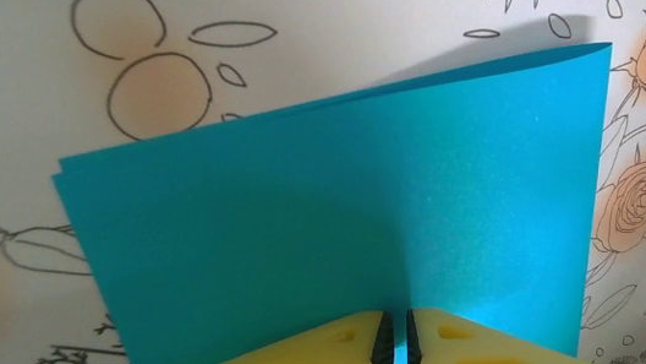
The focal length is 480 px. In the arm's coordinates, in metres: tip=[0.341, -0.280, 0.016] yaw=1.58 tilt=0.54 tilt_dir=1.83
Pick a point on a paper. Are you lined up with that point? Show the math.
Paper: pixel (234, 235)
Going straight down, the gripper lands at: (396, 328)
Gap right in the picture ~ -0.029 m
Gap up in the picture ~ 0.028 m
Picture right, in the arm's axes = (cos(yaw), sin(yaw)) = (cos(1.58), sin(1.58)) = (-0.009, 1.000)
Picture up, in the arm's axes = (-sin(yaw), cos(yaw)) = (-1.000, -0.009)
Move = gap right * picture right + gap up * picture up = -0.029 * (-0.009, 1.000) + 0.028 * (-1.000, -0.009) = (-0.028, -0.029) m
Goal = tip + move = (0.341, -0.280) + (-0.028, -0.029) = (0.313, -0.309) m
Length of the move = sqrt((-0.028)**2 + (-0.029)**2) = 0.040 m
Lined up (within 0.02 m)? 0.040 >= 0.02, so no
